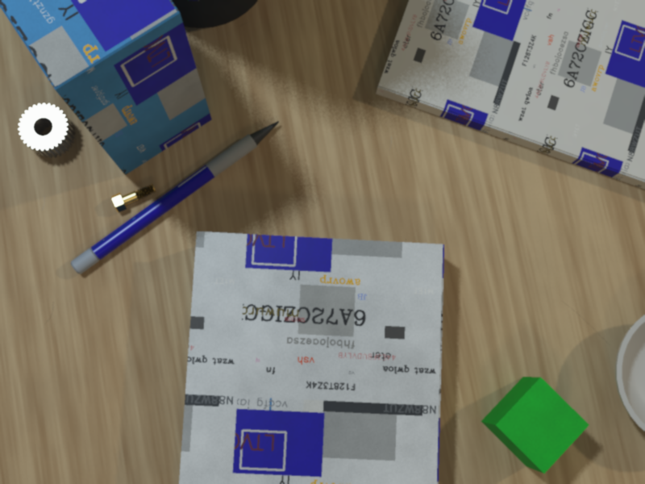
Q1. Depth estimate for the gear @ 40,123, please. Tell me briefly.
A1. Depth: 504 mm.

Q2. Depth estimate for the point at 362,379, please. Tell me briefly.
A2. Depth: 469 mm.

Q3. Depth estimate for the pen @ 169,200, please. Tell me briefly.
A3. Depth: 502 mm.

Q4. Depth estimate for the box @ 117,70, please. Tell me briefly.
A4. Depth: 378 mm.

Q5. Depth estimate for the point at 177,133, please. Tell me briefly.
A5. Depth: 503 mm.

Q6. Depth estimate for the cube @ 534,423, please. Tell me briefly.
A6. Depth: 464 mm.

Q7. what depth is the point at 344,283 at
Tell me briefly.
A7. 476 mm from the camera.

